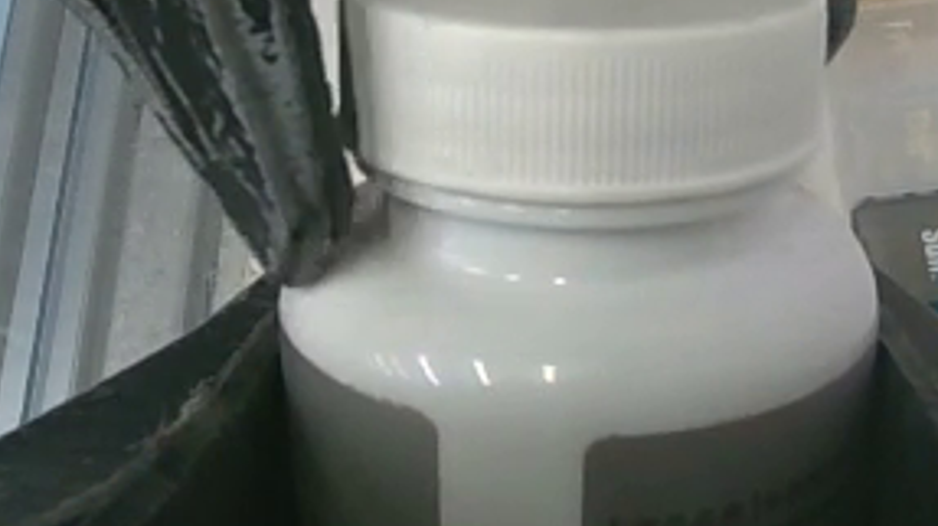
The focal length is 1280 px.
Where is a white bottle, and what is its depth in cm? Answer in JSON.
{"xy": [576, 364], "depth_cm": 9.2}
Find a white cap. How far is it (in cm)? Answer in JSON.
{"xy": [593, 73], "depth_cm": 9.0}
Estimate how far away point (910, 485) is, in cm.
9.5
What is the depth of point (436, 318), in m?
0.095
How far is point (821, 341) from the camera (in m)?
0.099
